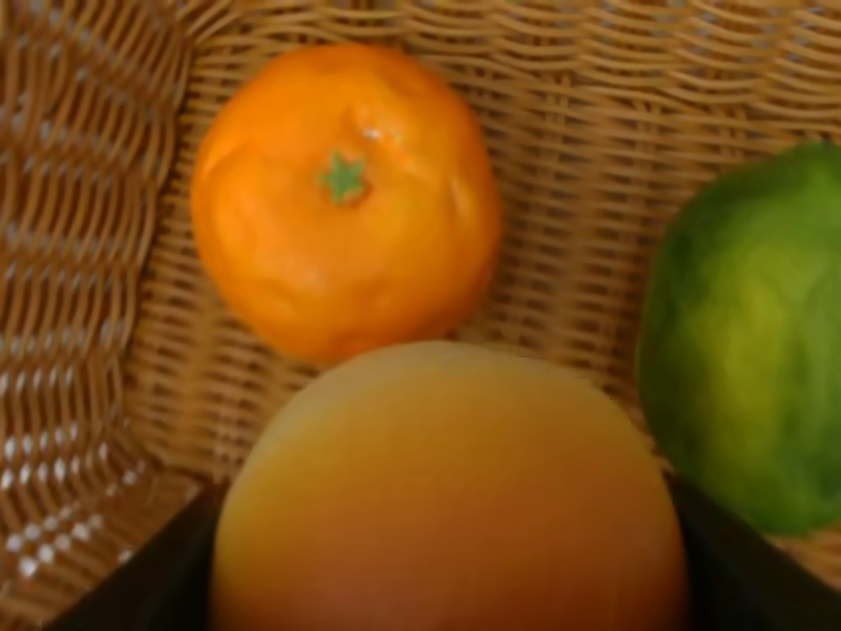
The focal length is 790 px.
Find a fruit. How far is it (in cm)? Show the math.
Position in the image: (346, 197)
Edge pixels: (195, 234), (489, 163)
Size in the image = sqrt((489 - 195)^2 + (234 - 163)^2) = 302 px
Real size: about 7.2 cm
Depth = focal length * real size / size in the image = 790 * 7.2 / 302 = 18.8 cm
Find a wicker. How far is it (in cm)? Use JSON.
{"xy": [138, 393], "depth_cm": 23.2}
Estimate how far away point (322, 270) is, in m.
0.179
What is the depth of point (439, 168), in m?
0.183
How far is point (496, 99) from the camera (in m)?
0.224
